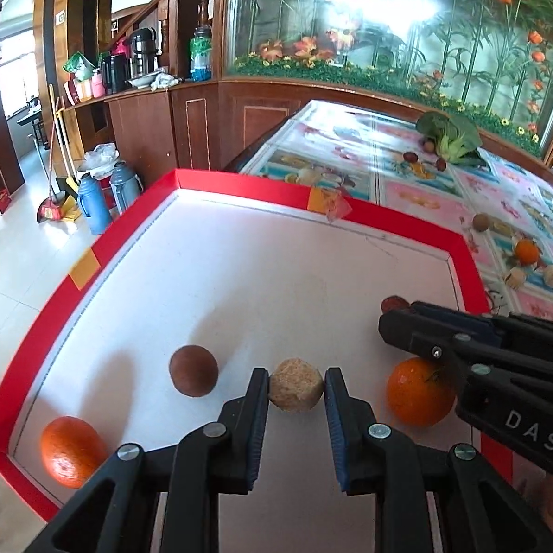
Making a two-panel strip of the beige chunk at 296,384 and the brown round fruit at 193,367 arranged as they are in the photo, which panel goes on the right, the brown round fruit at 193,367 or the beige chunk?
A: the beige chunk
B: the brown round fruit
A: the beige chunk

To wedge a folded napkin into the gap between the beige chunk and the brown round fruit at 193,367, which side of the brown round fruit at 193,367 should it go against, from the camera's view: right or left?
A: left
B: right
B: right

